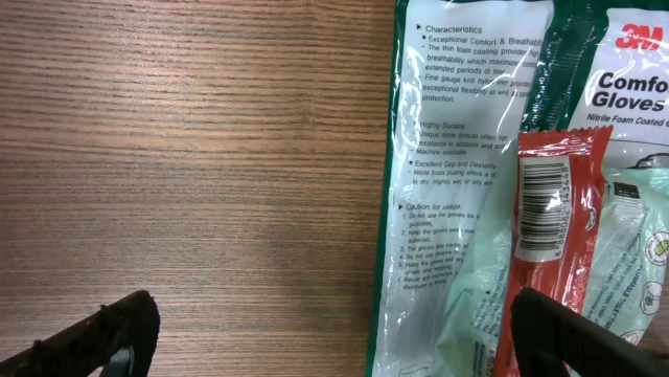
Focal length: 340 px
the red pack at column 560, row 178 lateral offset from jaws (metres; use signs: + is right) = +0.067
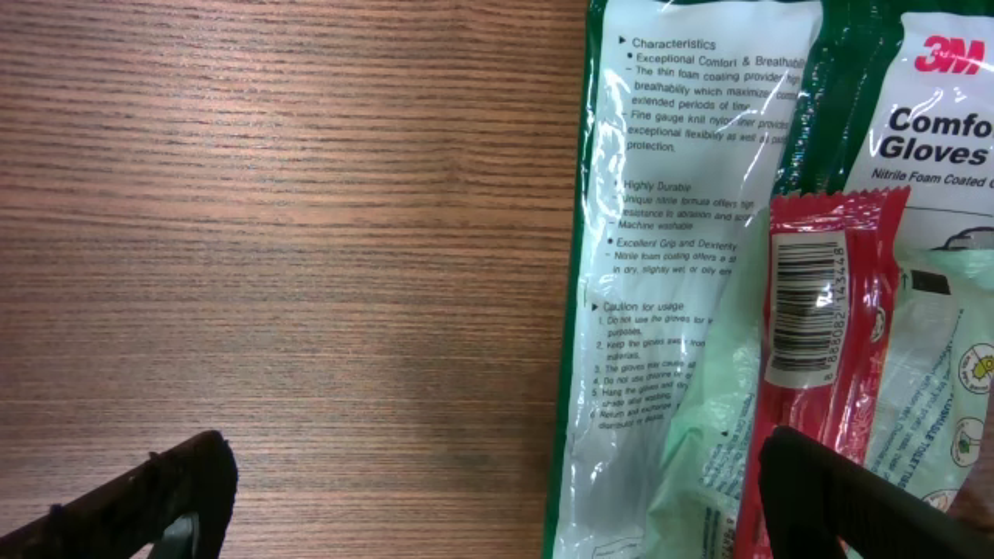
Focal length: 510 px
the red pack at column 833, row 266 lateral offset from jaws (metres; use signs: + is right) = +0.067
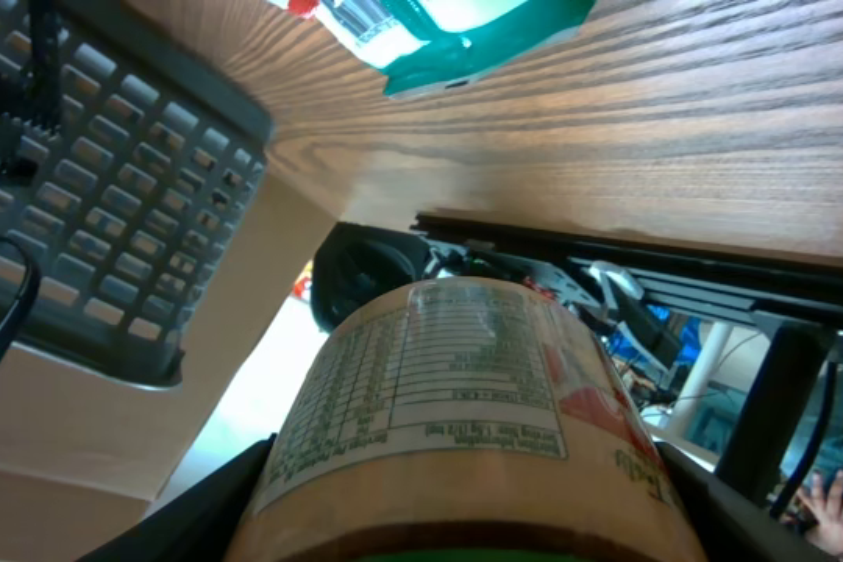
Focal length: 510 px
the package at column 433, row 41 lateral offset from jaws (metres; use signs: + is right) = -0.014
